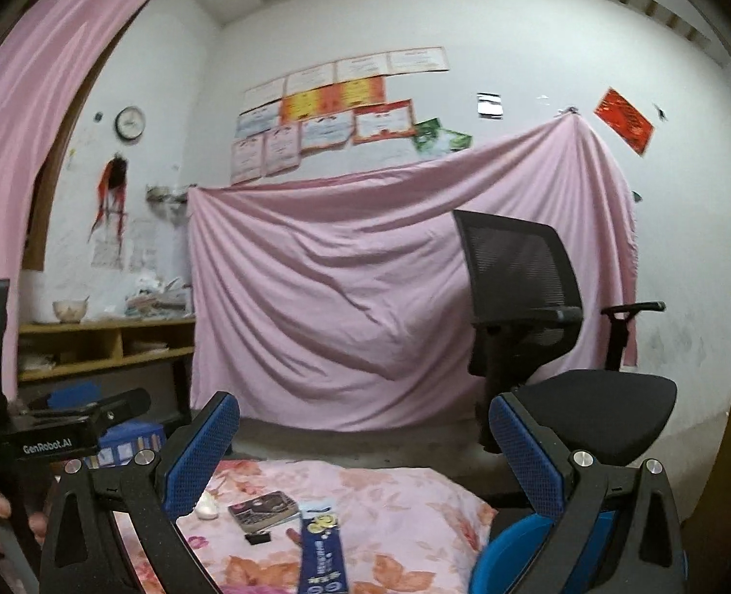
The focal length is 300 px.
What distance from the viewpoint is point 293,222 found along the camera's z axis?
119.5cm

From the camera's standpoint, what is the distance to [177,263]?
1416 mm

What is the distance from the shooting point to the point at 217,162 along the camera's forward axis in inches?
54.74

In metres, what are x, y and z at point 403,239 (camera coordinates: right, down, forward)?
(0.142, -0.214, 1.091)

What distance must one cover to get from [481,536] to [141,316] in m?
1.373

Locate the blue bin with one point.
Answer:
(514, 556)

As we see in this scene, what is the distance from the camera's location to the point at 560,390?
0.589 m

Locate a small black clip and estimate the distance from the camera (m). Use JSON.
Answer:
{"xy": [258, 538], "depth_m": 0.216}

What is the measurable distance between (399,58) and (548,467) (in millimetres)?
1693

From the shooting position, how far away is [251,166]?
132.8 centimetres

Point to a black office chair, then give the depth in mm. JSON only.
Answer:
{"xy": [558, 353], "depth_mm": 793}

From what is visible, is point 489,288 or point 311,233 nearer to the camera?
point 489,288

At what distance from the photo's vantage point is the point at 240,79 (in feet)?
4.640

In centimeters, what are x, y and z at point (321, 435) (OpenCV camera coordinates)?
(-18.9, 60.1, 119.1)

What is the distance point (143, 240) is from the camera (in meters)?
1.218

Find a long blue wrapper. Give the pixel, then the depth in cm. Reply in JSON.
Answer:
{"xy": [322, 552], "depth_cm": 20.3}

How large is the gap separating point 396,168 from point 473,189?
1.003ft

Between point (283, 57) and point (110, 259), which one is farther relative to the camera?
point (283, 57)

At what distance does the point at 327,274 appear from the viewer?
3.762 feet

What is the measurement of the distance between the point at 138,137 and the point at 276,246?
3.610 feet

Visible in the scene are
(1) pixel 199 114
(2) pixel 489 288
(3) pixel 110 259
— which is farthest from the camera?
(1) pixel 199 114
